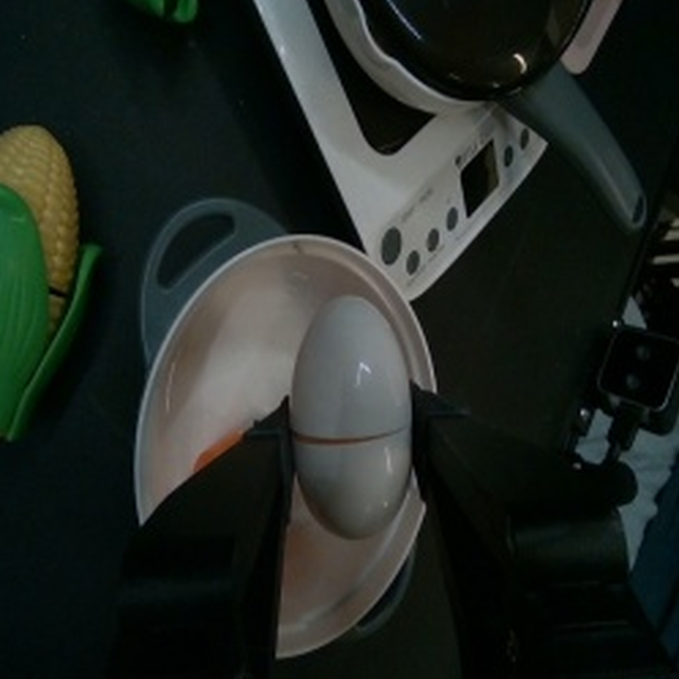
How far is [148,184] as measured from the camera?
16.6cm

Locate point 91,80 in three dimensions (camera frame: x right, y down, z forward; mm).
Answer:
(-91, -71, 156)

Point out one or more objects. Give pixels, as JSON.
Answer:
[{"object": "white pot", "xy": [194, 347]}, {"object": "white egg", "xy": [355, 402]}]

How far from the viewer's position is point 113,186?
163mm

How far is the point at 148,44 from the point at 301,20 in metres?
0.059

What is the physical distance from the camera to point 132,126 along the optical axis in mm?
162

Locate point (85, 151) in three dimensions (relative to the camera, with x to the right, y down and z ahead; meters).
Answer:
(-0.094, -0.053, 0.159)

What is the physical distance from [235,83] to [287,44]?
0.030m

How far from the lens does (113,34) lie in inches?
6.26

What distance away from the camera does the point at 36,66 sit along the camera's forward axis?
0.494 ft

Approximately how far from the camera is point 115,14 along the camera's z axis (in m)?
0.159

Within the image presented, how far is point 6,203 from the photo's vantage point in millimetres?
119

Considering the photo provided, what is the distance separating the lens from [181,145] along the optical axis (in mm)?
169
